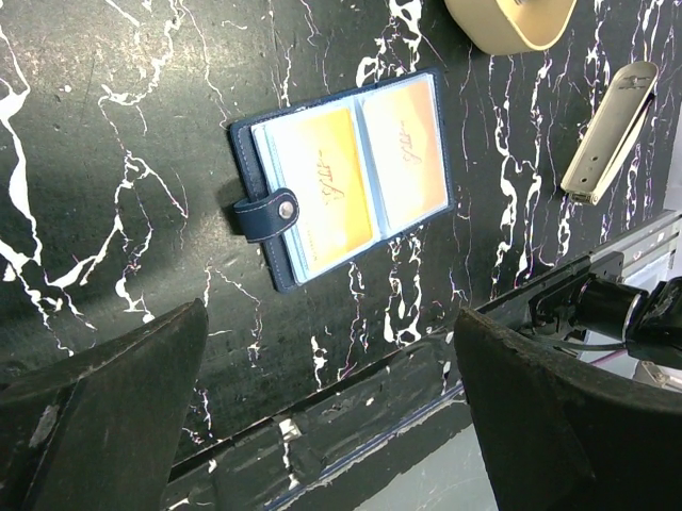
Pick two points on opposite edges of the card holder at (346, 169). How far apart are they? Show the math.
Physical size ≈ 9.7 cm
Edges: (325, 99), (367, 249)
Size in pixels = √((367 - 325)² + (249 - 99)²) = 156 px
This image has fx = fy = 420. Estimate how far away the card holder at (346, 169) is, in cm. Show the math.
Distance = focal length · physical size / size in pixels = 420 · 9.7 / 156 = 26.1 cm
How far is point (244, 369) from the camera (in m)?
0.257
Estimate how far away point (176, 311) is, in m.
0.129
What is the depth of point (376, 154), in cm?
26.3
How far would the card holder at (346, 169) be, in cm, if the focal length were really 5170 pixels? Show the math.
Distance = focal length · physical size / size in pixels = 5170 · 9.7 / 156 = 321.5 cm
